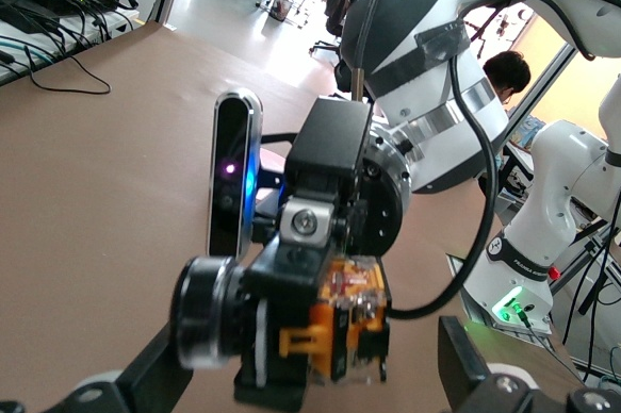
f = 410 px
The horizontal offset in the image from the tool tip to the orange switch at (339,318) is 0.9 cm right.
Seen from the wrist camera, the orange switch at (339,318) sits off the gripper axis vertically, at 1.2 cm up.
